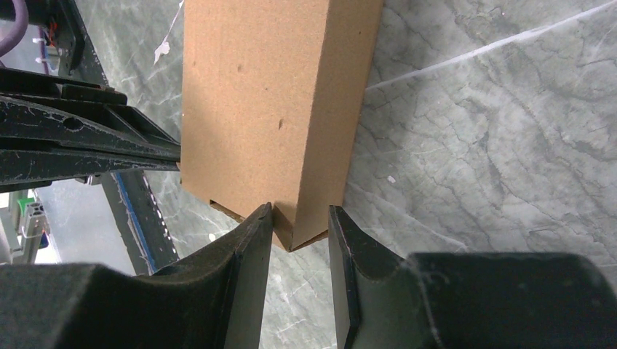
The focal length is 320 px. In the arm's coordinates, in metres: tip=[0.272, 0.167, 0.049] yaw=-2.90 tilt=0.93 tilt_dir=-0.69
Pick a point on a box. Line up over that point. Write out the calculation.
Box: at (279, 54)
Going straight down, the gripper lands at: (302, 212)
Gap right in the picture ≈ -0.002 m
Gap up in the picture ≈ 0.070 m
Picture right, in the arm's axes = (cos(yaw), sin(yaw)) = (cos(-2.90), sin(-2.90)) = (-0.971, -0.239)
Picture up, in the arm's axes = (-sin(yaw), cos(yaw)) = (0.239, -0.971)
Move = gap right × picture right + gap up × picture up = -0.002 × (-0.971, -0.239) + 0.070 × (0.239, -0.971) = (0.019, -0.067) m
New position = tip + move = (0.272, 0.167) + (0.019, -0.067) = (0.291, 0.100) m
Distance to move = √(0.019² + (-0.067)²) = 0.070 m
Lined up already (within 0.02 m)? 0.070 ≥ 0.02, so no
